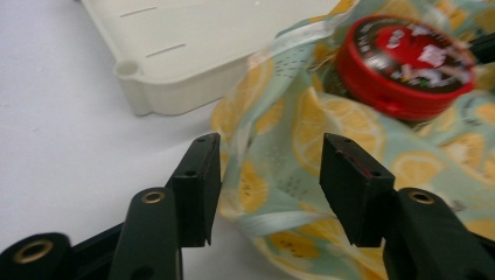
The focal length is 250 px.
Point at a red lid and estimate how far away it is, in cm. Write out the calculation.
Location: (408, 64)
Edges: (345, 39), (460, 95)
Span in pixels = √((460 - 345)² + (95 - 39)²) = 128 px
Physical span ≈ 5.9 cm
Depth = focal length × physical span / span in pixels = 250 × 5.9 / 128 = 11.5 cm
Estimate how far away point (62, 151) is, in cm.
16.0
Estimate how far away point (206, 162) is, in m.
0.08
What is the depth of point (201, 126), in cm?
18.0
